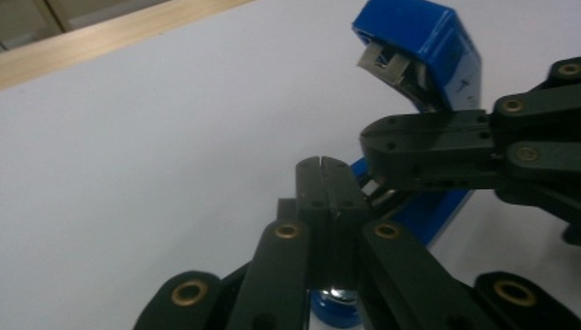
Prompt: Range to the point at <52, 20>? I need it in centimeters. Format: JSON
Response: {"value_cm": 108.3}

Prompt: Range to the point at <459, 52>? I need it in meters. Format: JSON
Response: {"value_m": 0.098}

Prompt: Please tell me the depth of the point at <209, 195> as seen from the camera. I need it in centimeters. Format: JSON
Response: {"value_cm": 16.5}

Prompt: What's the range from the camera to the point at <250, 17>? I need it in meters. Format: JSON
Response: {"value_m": 0.290}

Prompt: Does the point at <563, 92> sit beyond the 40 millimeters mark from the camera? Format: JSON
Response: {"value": true}

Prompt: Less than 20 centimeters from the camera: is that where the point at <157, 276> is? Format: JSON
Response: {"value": true}

